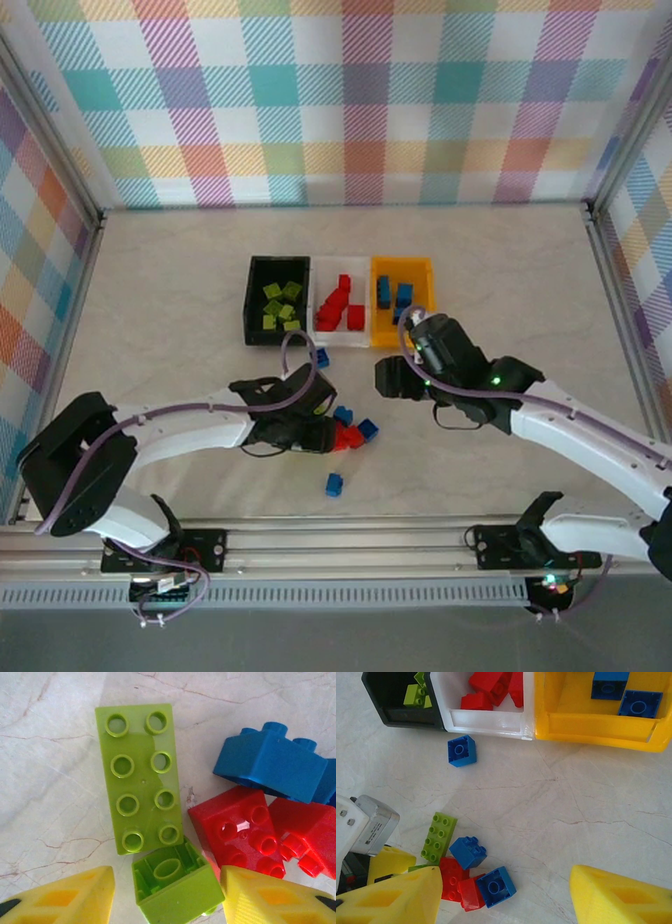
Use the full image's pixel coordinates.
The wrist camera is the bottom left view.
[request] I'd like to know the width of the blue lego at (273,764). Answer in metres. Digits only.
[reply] 0.027
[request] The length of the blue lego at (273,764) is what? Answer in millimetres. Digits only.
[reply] 43
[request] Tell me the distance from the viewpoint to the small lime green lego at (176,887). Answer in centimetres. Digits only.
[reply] 7.6
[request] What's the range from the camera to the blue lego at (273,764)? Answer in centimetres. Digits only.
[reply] 7.7
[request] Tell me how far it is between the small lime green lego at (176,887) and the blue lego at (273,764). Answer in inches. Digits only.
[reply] 2.3
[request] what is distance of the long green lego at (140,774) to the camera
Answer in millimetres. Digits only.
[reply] 86
